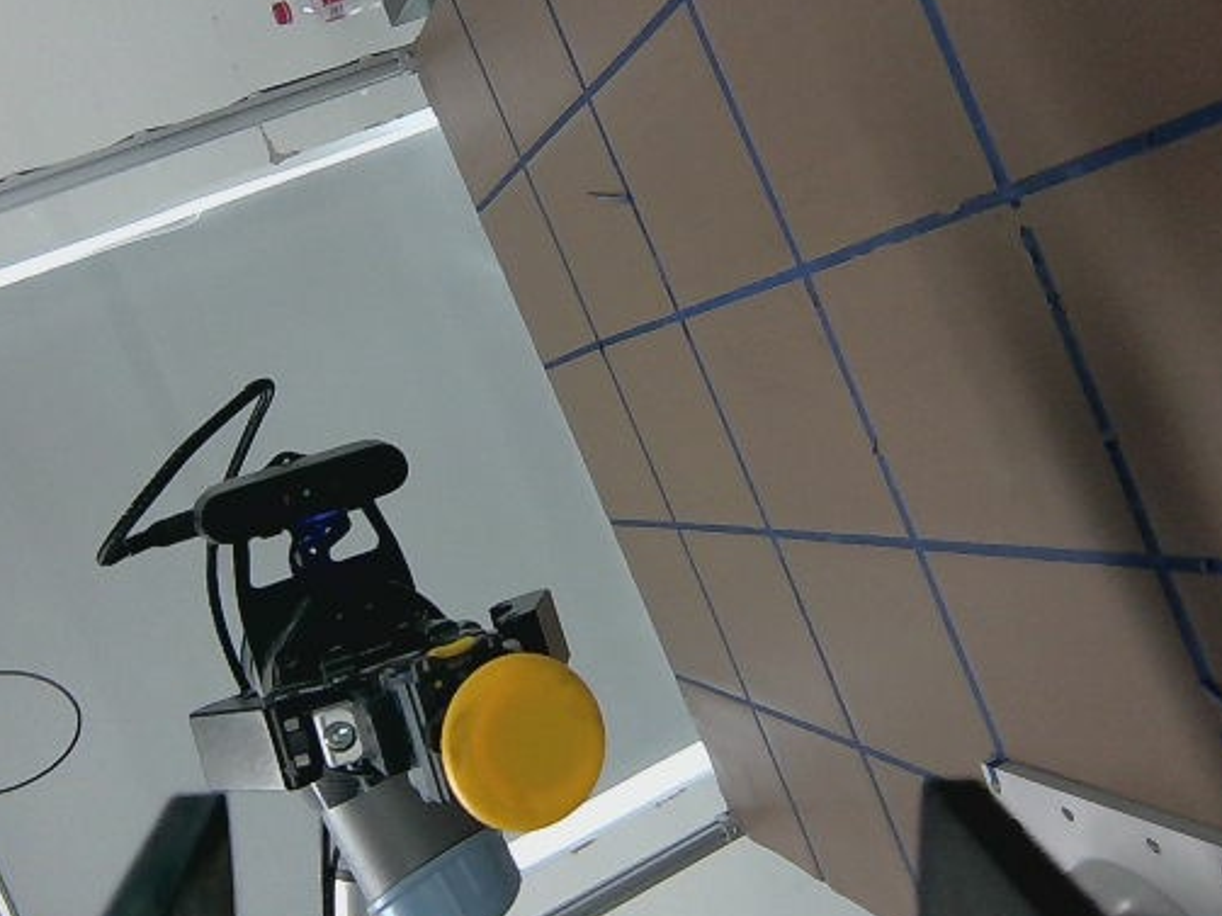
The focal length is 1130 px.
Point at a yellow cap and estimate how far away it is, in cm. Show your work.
Pixel: (521, 747)
Edge pixels: (522, 654), (522, 829)
Span in the image = 829 − 654 = 175 px
Physical span ≈ 3.7 cm
Depth = focal length × physical span / span in the image = 1130 × 3.7 / 175 = 23.9 cm
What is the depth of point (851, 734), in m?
1.13
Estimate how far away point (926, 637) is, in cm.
93.5
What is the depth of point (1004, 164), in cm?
65.3
